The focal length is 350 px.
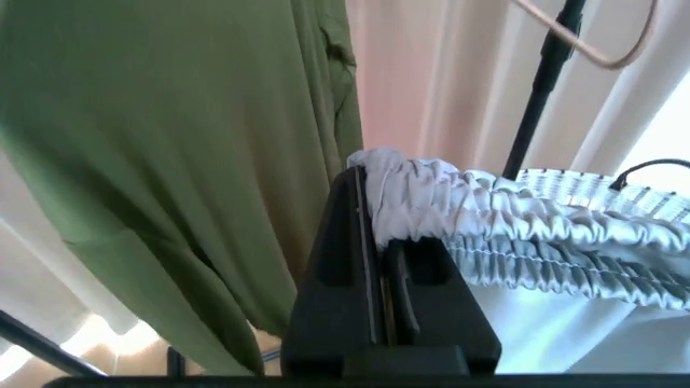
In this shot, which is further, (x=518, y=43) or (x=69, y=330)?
(x=69, y=330)

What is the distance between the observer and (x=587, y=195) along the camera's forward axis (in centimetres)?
73.9

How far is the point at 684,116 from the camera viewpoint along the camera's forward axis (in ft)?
3.112

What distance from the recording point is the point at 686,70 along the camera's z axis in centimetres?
90.5

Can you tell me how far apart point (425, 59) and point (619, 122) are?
705 mm

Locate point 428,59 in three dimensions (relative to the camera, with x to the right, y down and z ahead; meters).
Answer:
(0.172, -0.263, 0.686)

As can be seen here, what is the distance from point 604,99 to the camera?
90.1cm

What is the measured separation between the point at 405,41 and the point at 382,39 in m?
0.048

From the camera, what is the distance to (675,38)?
0.826m

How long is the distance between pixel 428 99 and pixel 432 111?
1.36 inches

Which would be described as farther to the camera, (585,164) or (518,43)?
(585,164)

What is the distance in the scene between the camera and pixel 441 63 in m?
0.697

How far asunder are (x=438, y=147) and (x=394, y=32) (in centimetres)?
32.0

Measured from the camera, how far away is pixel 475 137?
0.853 meters

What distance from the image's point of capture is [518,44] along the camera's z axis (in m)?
0.713

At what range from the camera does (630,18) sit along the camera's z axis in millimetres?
752

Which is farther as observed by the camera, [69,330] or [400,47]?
[69,330]

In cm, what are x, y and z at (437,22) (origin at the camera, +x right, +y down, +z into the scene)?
(17.6, -31.4, 63.6)

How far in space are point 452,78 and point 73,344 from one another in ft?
4.060

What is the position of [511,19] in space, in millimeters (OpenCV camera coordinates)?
(328, -334, 666)

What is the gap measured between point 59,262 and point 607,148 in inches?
58.64
